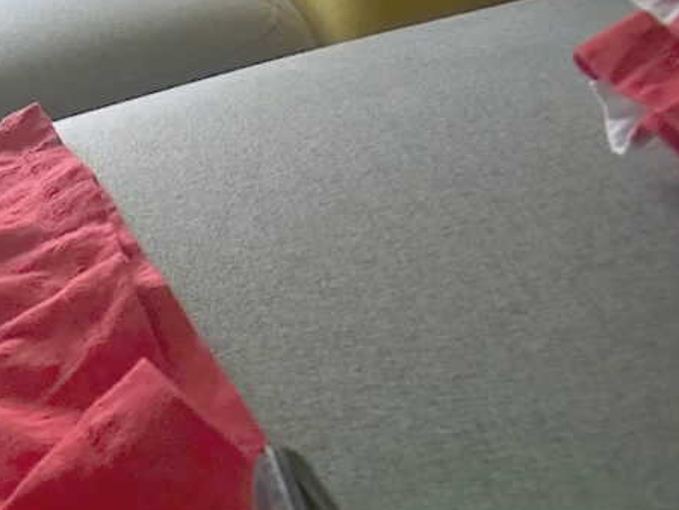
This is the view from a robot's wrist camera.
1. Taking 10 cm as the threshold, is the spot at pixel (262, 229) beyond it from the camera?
Yep
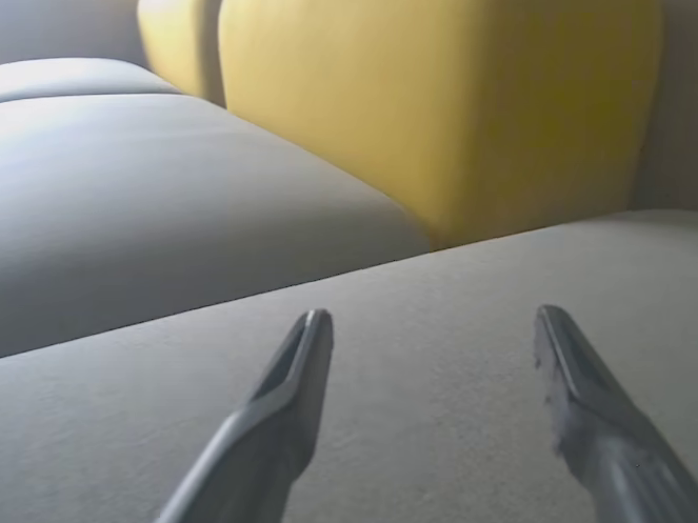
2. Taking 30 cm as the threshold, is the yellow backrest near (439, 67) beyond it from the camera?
Yep
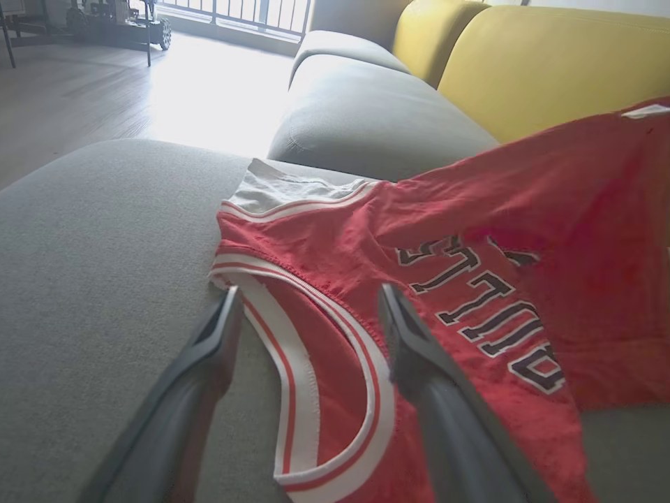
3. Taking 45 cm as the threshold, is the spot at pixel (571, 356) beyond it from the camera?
Nope
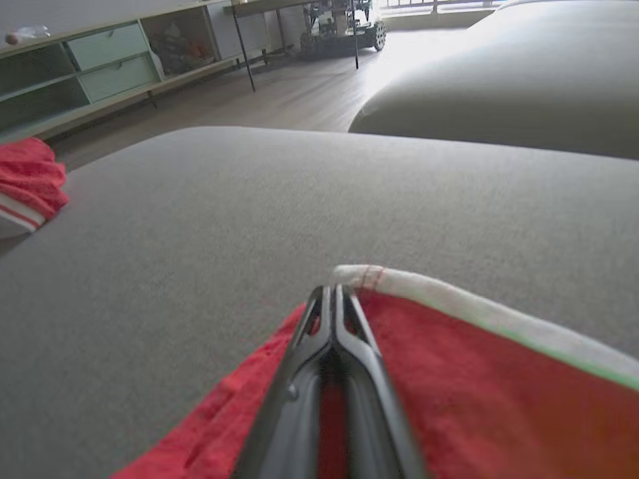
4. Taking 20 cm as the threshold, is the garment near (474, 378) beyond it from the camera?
Nope
